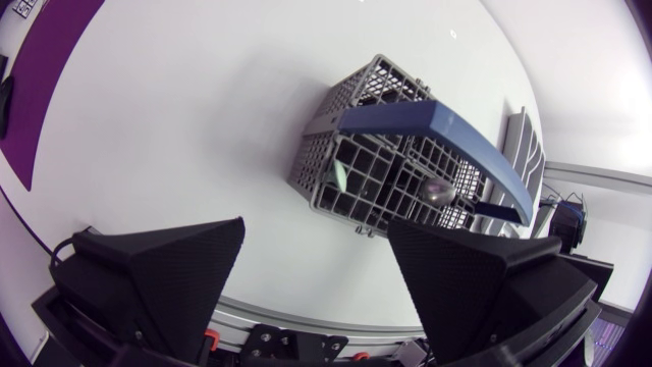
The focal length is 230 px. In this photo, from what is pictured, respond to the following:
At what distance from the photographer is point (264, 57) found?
267 millimetres

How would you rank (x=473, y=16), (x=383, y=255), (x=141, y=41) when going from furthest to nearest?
(x=473, y=16) → (x=383, y=255) → (x=141, y=41)

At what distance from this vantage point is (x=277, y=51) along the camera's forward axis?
271mm

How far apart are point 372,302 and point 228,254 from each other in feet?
1.195

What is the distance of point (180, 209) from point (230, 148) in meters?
0.102

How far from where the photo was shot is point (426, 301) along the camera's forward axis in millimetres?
69

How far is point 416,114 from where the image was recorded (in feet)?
0.352

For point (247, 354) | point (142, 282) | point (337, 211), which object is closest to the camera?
point (142, 282)

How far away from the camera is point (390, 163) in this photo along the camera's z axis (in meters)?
0.192

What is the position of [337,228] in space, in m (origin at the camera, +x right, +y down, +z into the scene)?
(0.030, 0.089, 0.319)

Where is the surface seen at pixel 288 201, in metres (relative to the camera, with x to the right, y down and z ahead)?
(-0.036, 0.045, 0.293)

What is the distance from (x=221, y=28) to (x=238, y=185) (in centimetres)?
20.7

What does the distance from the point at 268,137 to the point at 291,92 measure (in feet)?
0.212

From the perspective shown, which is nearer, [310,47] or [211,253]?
[211,253]

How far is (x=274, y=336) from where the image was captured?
254 mm

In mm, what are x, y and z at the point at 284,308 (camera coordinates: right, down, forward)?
(-49, 217, 304)

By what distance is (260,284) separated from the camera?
290 millimetres

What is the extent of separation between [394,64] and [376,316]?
0.420 m

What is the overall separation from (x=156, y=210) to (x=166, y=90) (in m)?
0.152

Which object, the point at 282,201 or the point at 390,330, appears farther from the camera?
the point at 390,330

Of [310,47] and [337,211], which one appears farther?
[310,47]

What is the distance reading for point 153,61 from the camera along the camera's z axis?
0.722ft

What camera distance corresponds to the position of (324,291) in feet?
1.057
